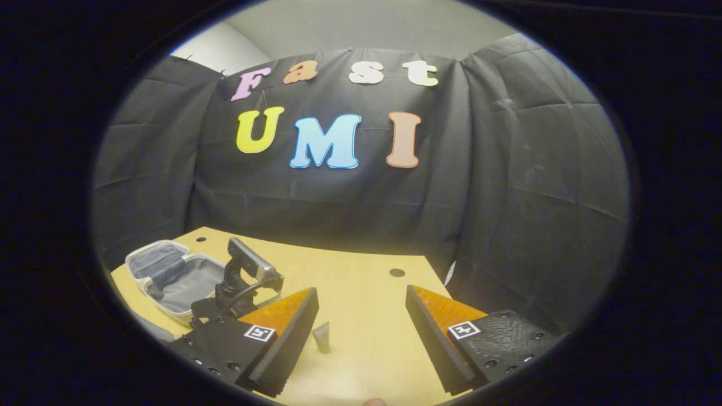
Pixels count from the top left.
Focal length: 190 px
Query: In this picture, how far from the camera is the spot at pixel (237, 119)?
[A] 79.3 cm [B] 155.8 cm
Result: [A] 79.3 cm
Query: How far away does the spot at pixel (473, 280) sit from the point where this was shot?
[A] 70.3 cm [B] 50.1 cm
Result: [A] 70.3 cm
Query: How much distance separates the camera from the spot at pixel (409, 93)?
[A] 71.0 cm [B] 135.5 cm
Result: [A] 71.0 cm
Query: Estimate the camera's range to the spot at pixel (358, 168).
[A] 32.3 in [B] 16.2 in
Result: [A] 32.3 in
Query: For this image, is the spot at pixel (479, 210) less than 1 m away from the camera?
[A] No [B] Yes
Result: [B] Yes
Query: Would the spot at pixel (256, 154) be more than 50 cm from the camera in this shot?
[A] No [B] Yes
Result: [B] Yes
